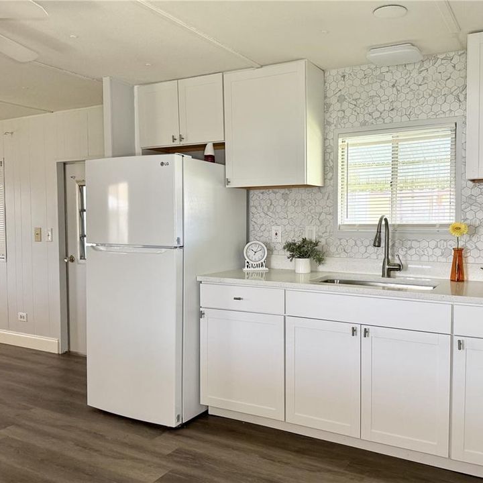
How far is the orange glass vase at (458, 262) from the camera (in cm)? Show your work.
Opposite edges: (457, 247), (457, 282)
Real span ≈ 20.8 cm
Span in pixels = 282 - 247 = 35 px
Focal length ≈ 480 px
Distance from the camera = focal length * real span / span in pixels = 480 * 20.8 / 35 = 285.3 cm
